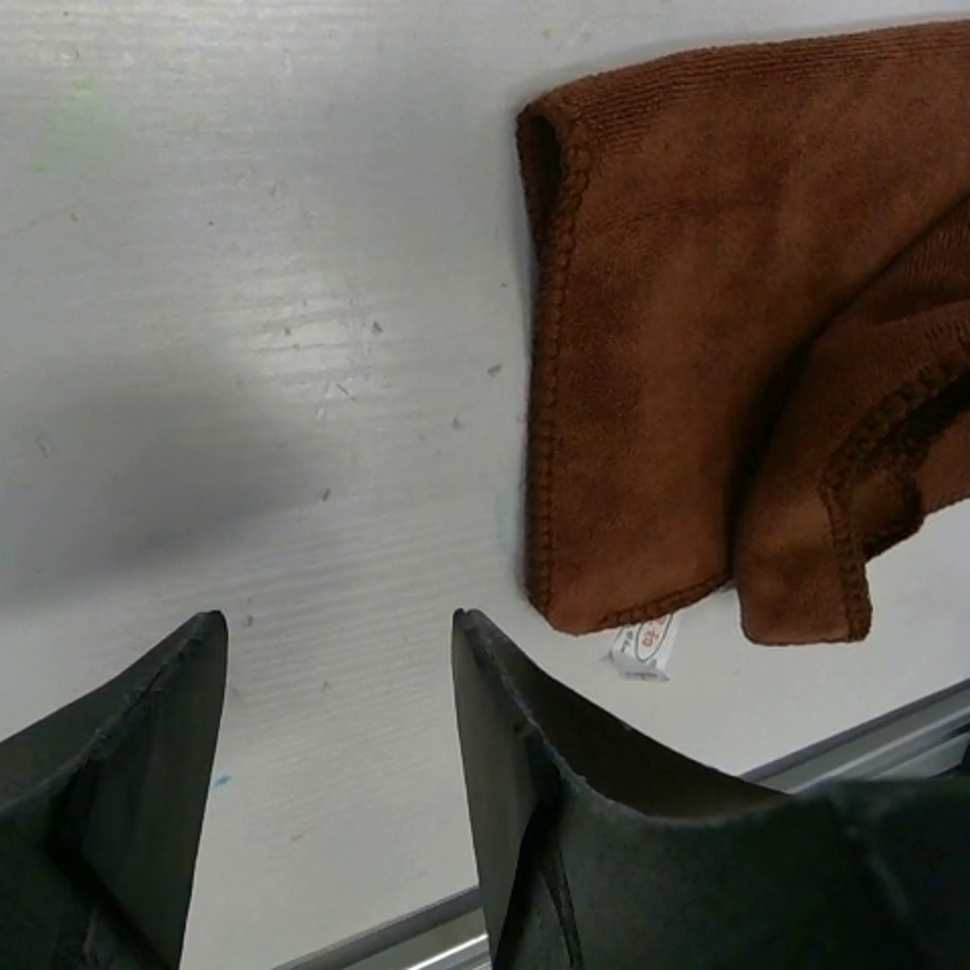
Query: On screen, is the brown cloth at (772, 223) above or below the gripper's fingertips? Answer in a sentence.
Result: The brown cloth at (772, 223) appears above the gripper's fingertips in the image.
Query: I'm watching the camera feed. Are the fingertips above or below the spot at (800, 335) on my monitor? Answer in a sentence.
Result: In the shot, the fingertips are below the spot at (800, 335).
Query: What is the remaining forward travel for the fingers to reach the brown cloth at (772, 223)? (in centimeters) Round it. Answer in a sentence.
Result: The axial distance from the jaws to the brown cloth at (772, 223) is 10 cm.
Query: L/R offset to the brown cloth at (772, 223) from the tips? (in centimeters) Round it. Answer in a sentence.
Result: Relative to the jaws, the side-to-side position of the brown cloth at (772, 223) is 11 cm to the right.
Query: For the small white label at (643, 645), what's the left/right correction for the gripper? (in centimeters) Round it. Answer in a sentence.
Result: To line the gripper up with the small white label at (643, 645), it needs to move 9 cm to the right.
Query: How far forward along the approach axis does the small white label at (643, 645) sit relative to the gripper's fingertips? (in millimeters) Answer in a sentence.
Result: Ignoring sideways offset, the small white label at (643, 645) is ahead of the fingertips along the gripper's pointing direction by 51 mm.
